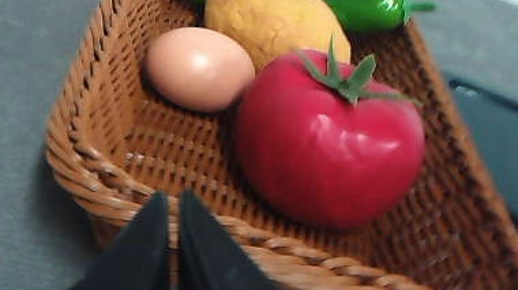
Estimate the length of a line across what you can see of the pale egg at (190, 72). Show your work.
True span ≈ 4.6 cm
Edge pixels: (167, 100), (224, 34)
Span in the image = √((224 − 167)² + (100 − 34)²) = 87 px
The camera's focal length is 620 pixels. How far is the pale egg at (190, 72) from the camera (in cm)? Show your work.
Depth = focal length × true span ÷ span in the image = 620 × 4.6 ÷ 87 = 32.8 cm
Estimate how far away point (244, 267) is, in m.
0.091
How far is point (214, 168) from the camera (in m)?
0.309
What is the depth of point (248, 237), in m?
0.203
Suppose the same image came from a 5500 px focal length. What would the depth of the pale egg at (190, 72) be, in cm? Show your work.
Depth = focal length × true span ÷ span in the image = 5500 × 4.6 ÷ 87 = 290.8 cm
